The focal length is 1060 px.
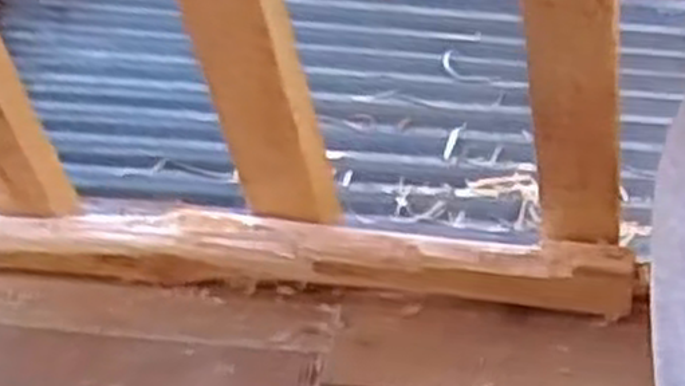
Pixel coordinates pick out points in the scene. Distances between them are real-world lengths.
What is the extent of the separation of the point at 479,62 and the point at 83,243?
1135mm

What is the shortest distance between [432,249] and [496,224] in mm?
830

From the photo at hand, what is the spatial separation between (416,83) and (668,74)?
1.432ft

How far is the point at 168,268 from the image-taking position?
75.3cm

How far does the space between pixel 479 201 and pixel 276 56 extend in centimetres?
90.8

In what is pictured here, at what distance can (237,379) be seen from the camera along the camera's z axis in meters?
0.69

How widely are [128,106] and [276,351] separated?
1.06 metres

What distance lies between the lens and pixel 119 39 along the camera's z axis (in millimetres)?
1804

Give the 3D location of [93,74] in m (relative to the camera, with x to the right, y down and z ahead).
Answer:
(-0.392, -0.189, 1.756)

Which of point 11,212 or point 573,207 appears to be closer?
point 573,207

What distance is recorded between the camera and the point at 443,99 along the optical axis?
1.71m

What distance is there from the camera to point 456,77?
68.83 inches

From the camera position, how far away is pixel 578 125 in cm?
60.8

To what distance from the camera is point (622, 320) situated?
2.153 ft

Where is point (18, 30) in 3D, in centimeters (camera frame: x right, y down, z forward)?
(-53.4, -27.1, 185.2)

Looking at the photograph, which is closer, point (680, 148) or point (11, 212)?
point (680, 148)

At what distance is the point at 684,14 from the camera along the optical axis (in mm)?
1879

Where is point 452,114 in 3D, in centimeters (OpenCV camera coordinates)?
(17.5, -12.5, 167.6)

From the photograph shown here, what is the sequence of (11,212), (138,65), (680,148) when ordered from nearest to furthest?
(680,148) → (11,212) → (138,65)

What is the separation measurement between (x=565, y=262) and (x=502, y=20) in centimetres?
124.9

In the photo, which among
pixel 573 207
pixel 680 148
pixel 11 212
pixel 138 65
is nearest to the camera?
pixel 680 148

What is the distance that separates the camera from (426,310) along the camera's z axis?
0.69 m
